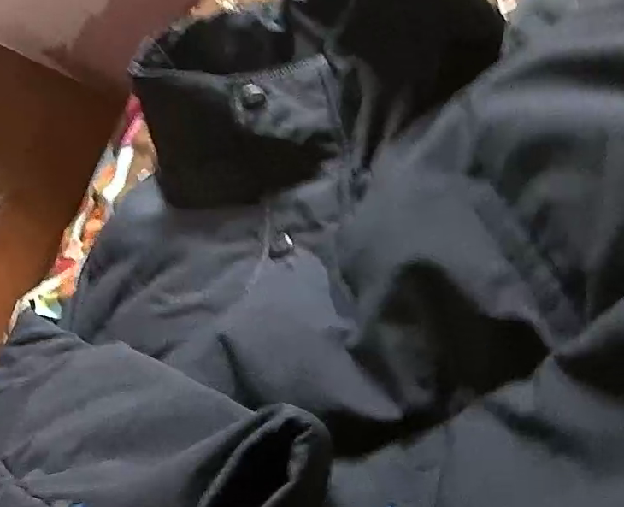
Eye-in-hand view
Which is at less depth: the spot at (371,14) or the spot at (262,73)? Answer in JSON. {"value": "spot at (371,14)"}
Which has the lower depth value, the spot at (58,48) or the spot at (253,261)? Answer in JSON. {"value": "spot at (253,261)"}
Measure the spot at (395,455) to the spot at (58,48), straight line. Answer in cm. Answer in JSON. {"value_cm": 139.4}
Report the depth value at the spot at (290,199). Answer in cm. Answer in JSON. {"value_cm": 29.7}
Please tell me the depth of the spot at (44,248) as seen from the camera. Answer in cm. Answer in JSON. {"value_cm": 102.0}
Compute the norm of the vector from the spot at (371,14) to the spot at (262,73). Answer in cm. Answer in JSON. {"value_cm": 8.6}
